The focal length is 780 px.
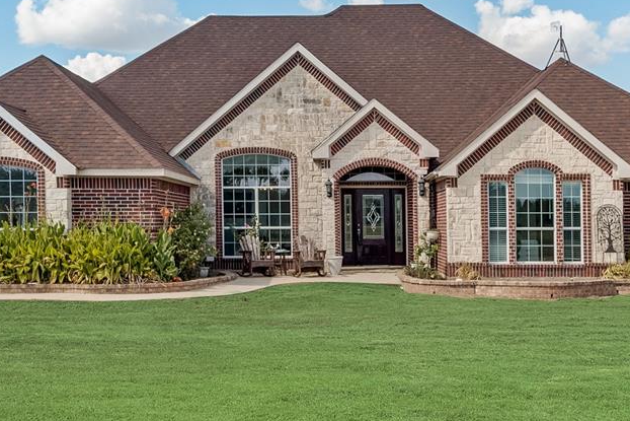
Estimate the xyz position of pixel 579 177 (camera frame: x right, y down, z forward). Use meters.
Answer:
(6.61, -0.84, 19.43)

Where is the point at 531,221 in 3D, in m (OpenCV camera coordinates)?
(5.44, 0.28, 19.61)

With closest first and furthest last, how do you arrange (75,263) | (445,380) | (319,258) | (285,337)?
(445,380), (285,337), (75,263), (319,258)

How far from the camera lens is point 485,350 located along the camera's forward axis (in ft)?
34.7

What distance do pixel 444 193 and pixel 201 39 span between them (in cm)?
1176

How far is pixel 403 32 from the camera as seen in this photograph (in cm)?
2765

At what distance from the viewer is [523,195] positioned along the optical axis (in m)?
19.6

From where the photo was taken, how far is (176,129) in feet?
80.0

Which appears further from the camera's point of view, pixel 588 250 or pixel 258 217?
pixel 258 217

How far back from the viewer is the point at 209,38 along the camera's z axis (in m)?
27.6

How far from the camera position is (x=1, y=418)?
723 cm

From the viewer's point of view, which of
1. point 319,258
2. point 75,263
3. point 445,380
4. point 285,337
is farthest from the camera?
point 319,258

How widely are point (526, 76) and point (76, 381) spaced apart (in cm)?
2068

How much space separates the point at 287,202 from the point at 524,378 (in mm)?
14896

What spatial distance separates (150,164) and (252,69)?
7.90 m

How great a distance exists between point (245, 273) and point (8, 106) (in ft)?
25.3

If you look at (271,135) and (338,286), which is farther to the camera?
(271,135)

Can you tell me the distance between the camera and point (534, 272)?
19.5 meters

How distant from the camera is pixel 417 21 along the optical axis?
28.0 metres

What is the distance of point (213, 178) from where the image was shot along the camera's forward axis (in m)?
23.1

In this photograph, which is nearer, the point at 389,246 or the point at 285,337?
the point at 285,337

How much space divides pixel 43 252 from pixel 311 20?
46.2 feet

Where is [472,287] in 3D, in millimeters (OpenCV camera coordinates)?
(3528, 1721, 17503)
